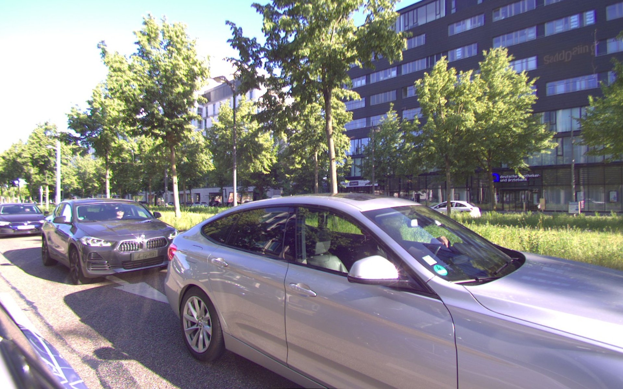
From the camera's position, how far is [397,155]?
31.6m

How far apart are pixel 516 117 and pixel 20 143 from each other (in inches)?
2270

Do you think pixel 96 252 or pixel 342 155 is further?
pixel 342 155

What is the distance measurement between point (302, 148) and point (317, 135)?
1834mm

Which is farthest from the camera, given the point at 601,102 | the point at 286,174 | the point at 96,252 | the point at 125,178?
the point at 125,178

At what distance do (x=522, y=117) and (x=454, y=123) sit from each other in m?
10.6

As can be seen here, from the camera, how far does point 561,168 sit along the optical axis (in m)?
34.8

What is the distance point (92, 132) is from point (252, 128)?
13.5 meters

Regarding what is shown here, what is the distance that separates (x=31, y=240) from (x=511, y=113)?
30.2m

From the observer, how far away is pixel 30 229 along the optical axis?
1366 centimetres

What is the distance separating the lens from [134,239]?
5.65 metres

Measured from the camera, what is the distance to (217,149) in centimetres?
2958

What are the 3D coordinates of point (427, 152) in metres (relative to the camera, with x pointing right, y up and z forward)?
(6.79, 2.22, 18.25)

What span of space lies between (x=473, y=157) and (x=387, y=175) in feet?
26.8

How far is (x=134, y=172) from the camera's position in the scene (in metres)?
45.7

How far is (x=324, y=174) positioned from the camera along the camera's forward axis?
123ft

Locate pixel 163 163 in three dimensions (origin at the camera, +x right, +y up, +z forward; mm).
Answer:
(-16517, 3332, 37437)

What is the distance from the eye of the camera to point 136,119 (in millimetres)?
16260

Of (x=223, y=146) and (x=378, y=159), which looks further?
(x=378, y=159)

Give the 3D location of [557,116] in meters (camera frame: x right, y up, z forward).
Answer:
(27.46, 8.23, 35.41)

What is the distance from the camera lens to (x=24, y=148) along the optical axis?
41.7 metres

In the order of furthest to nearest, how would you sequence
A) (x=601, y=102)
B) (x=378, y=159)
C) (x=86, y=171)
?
(x=86, y=171) → (x=378, y=159) → (x=601, y=102)

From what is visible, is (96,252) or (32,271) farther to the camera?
(32,271)
